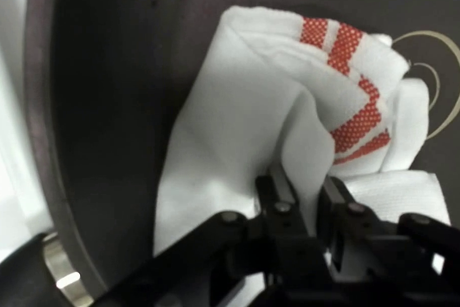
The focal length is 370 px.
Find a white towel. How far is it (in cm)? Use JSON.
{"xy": [302, 100], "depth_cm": 15.3}
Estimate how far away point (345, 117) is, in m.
0.158
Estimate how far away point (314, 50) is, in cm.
15.3
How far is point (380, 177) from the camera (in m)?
0.168
